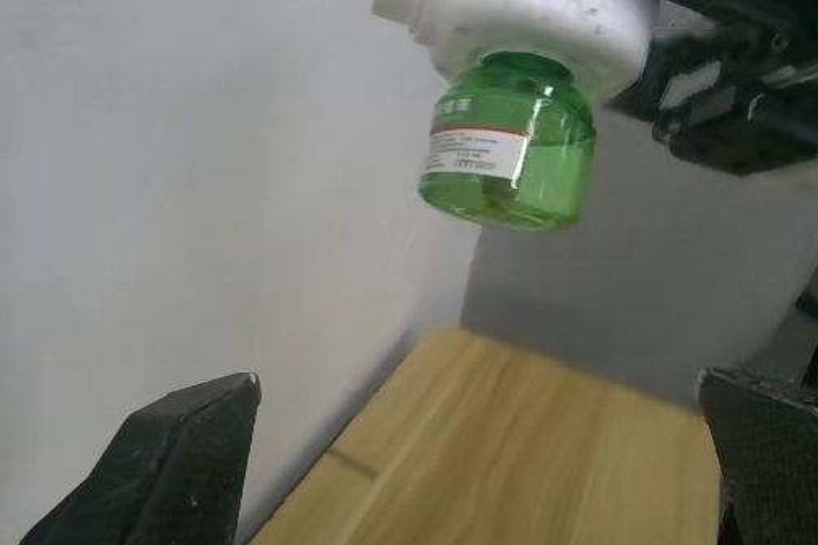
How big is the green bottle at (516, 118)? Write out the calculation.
True size: about 3.7 cm
Edges: (495, 224), (529, 55)
Apparent size = sqrt((529 - 495)^2 + (224 - 55)^2) = 172 px
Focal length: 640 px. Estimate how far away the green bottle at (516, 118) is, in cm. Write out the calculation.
Depth = focal length * true size / apparent size = 640 * 3.7 / 172 = 13.8 cm
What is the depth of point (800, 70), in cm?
14.3
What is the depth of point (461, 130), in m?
0.14
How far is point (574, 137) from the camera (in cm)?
14.2
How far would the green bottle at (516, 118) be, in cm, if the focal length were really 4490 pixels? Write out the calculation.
Depth = focal length * true size / apparent size = 4490 * 3.7 / 172 = 96.6 cm
